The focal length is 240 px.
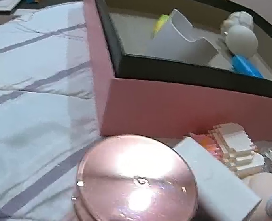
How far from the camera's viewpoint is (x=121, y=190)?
79mm

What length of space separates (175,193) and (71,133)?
0.085 meters

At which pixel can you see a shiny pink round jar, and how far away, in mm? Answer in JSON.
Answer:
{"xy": [134, 204], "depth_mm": 77}

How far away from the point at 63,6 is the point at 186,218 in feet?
1.019

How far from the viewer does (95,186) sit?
3.04 inches

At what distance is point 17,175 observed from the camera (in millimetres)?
115

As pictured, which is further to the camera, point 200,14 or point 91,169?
point 200,14

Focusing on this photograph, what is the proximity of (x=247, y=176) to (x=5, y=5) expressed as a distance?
45.08 inches

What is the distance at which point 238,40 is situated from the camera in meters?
0.288

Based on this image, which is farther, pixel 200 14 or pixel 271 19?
pixel 271 19

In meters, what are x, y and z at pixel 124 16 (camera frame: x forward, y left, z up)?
(0.304, 0.010, 0.123)

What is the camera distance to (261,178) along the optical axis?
12.6 centimetres

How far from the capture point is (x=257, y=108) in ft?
0.552

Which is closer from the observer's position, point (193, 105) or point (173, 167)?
point (173, 167)

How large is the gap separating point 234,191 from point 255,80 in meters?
0.083

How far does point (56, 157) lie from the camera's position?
13.1 cm

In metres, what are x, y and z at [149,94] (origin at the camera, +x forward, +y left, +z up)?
(0.139, -0.008, 0.009)

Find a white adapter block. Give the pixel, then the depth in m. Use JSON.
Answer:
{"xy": [218, 192], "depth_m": 0.100}

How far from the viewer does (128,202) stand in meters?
0.077
